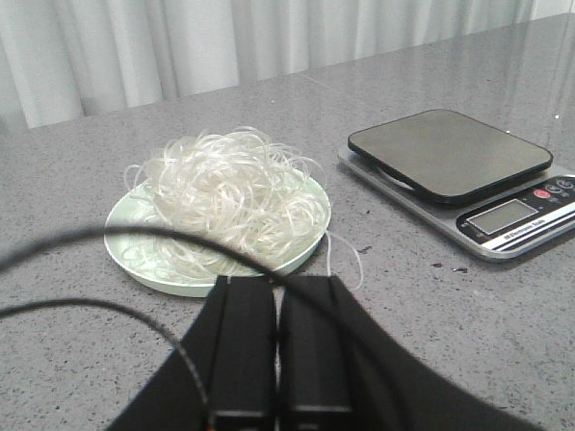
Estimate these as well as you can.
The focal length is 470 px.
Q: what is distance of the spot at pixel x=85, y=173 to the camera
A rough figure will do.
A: Measured from the camera, the spot at pixel x=85, y=173 is 50 cm away.
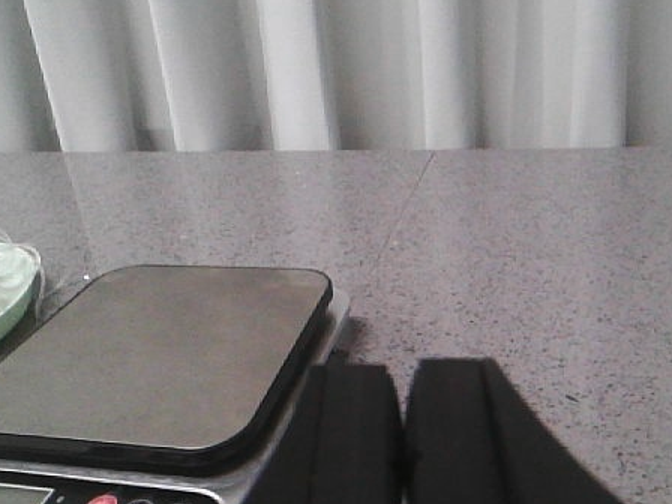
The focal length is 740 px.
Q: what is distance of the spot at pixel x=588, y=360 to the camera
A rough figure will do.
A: Measured from the camera, the spot at pixel x=588, y=360 is 36 cm away.
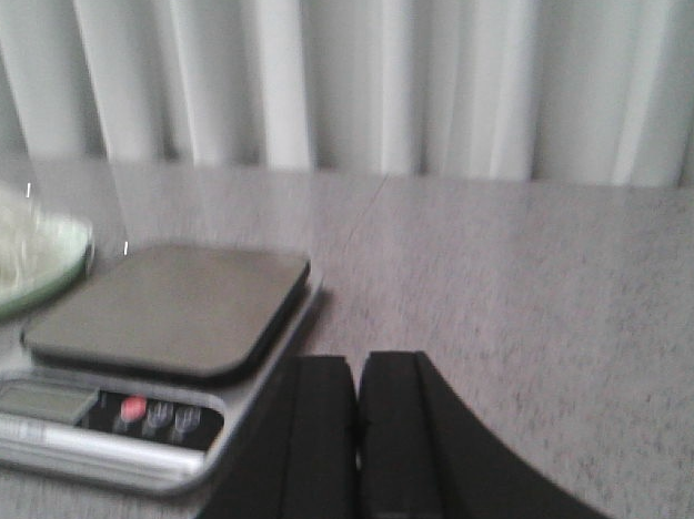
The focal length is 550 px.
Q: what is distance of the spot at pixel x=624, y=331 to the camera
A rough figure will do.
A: Measured from the camera, the spot at pixel x=624, y=331 is 37 cm away.
